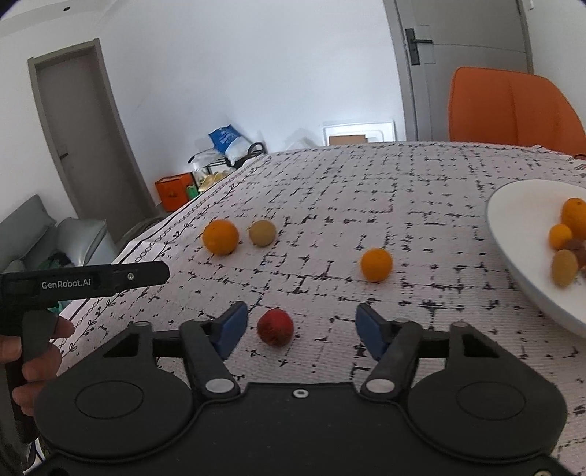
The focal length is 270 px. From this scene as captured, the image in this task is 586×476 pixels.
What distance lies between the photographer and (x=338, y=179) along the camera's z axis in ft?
1.227

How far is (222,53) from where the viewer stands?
1568 millimetres

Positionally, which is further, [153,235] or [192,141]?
[192,141]

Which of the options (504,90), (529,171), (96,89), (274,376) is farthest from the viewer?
(96,89)

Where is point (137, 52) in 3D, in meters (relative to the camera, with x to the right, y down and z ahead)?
(-1.461, -1.696, 1.676)

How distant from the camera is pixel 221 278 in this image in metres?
0.250

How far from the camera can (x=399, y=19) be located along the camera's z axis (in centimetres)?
108.9

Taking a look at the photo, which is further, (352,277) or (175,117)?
(175,117)

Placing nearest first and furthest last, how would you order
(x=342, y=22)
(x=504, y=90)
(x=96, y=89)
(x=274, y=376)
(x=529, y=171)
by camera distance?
(x=274, y=376), (x=529, y=171), (x=504, y=90), (x=342, y=22), (x=96, y=89)

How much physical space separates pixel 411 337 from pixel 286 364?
0.102m

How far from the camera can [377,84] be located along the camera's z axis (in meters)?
1.398

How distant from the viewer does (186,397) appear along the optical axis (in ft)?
0.161

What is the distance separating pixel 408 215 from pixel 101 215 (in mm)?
2660

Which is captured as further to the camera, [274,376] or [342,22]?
[342,22]

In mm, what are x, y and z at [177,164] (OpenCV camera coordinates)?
(-1149, -724, 2300)

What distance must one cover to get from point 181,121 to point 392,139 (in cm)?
169.6

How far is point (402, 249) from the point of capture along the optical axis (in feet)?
0.740

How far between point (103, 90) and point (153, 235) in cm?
253.0

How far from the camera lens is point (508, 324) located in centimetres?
13.5

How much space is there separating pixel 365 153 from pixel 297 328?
365 mm

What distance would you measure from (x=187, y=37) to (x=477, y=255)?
2310mm

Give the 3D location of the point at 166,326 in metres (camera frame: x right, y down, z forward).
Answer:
(-0.115, 0.072, 0.206)

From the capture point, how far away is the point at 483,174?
0.982 feet
